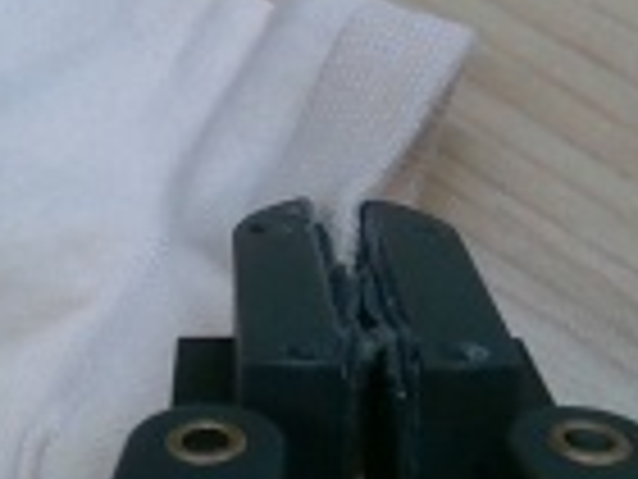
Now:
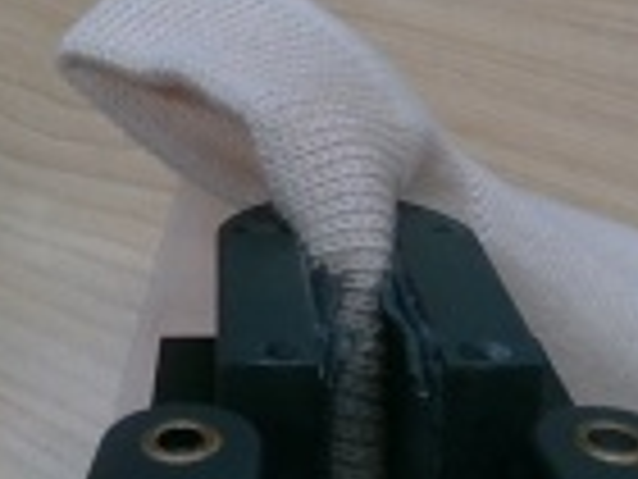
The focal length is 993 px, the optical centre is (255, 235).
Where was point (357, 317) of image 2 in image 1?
moved
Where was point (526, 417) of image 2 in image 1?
on the gripper
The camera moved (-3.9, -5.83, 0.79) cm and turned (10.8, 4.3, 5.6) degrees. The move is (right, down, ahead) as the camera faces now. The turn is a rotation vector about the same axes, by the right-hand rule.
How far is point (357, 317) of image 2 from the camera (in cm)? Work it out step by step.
Match in image 1: it moved, so can't triangulate
Estimated depth ≈ 9.2 cm
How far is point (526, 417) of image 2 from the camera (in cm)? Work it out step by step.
Match in image 1: it moves with the camera, so can't triangulate
Estimated depth ≈ 7.4 cm
